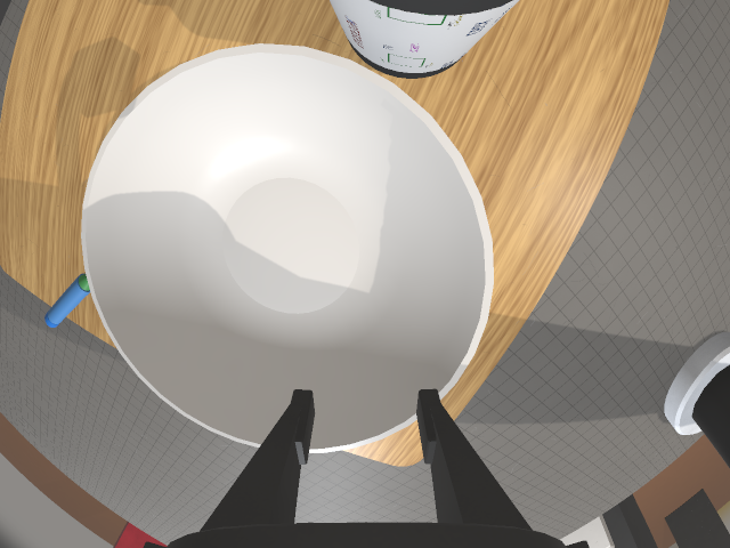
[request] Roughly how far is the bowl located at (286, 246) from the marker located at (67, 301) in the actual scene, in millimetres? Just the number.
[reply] 164
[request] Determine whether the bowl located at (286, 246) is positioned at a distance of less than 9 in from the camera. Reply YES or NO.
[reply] YES
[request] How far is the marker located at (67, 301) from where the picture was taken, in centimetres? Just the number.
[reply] 18.0
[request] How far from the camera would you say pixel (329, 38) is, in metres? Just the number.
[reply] 0.133
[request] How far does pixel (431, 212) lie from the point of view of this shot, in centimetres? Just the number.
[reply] 13.3
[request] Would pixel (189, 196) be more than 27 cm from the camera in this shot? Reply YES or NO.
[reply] NO
